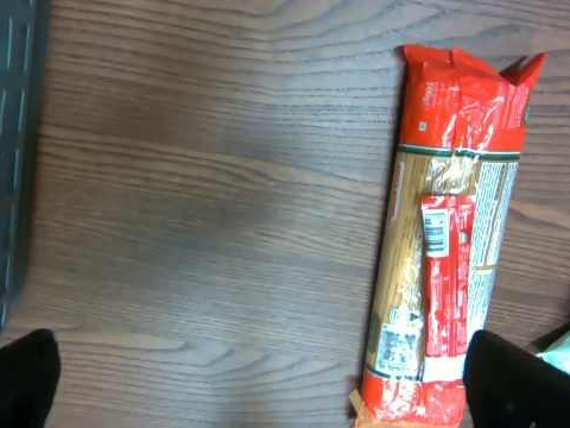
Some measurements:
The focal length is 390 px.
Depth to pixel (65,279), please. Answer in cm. 30.1
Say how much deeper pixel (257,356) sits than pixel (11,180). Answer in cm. 8.8
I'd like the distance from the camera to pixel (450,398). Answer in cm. 31.8
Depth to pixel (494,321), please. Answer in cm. 33.8
